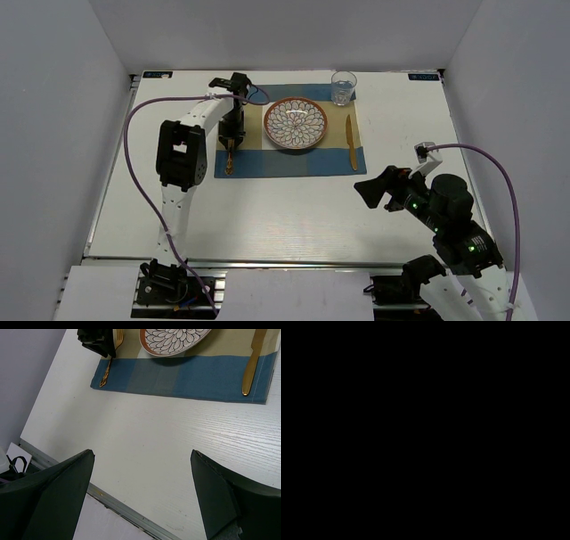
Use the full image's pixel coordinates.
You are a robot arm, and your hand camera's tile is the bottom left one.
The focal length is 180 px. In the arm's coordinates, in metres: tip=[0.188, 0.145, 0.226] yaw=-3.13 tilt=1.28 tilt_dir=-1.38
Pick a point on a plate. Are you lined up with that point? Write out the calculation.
Plate: at (178, 332)
Spot straight below the gripper: (208, 478)
Error right in the image ≈ -0.032 m
Error up in the image ≈ 0.343 m
Image right, in the arm's axes = (cos(yaw), sin(yaw)) = (cos(-3.13), sin(-3.13)) = (-1.000, -0.012)
Image up, in the arm's axes = (-sin(yaw), cos(yaw)) = (0.012, -1.000)
Move = error right × image right + error up × image up = -0.032 × (-1.000, -0.012) + 0.343 × (0.012, -1.000) = (0.036, -0.343) m
Target = tip + move = (0.188, 0.145) + (0.036, -0.343) = (0.224, -0.198) m
Length of the move = √(0.036² + (-0.343)²) = 0.345 m
Lined up (within 0.02 m)? 0.345 ≥ 0.02, so no
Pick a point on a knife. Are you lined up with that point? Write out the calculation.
Knife: at (254, 361)
Spot straight below the gripper: (208, 478)
Error right in the image ≈ 0.108 m
Error up in the image ≈ 0.205 m
Image right, in the arm's axes = (cos(yaw), sin(yaw)) = (cos(-3.13), sin(-3.13)) = (-1.000, -0.012)
Image up, in the arm's axes = (-sin(yaw), cos(yaw)) = (0.012, -1.000)
Move = error right × image right + error up × image up = 0.108 × (-1.000, -0.012) + 0.205 × (0.012, -1.000) = (-0.106, -0.206) m
Target = tip + move = (0.188, 0.145) + (-0.106, -0.206) = (0.082, -0.061) m
Length of the move = √((-0.106)² + (-0.206)²) = 0.232 m
Lined up (within 0.02 m)? 0.232 ≥ 0.02, so no
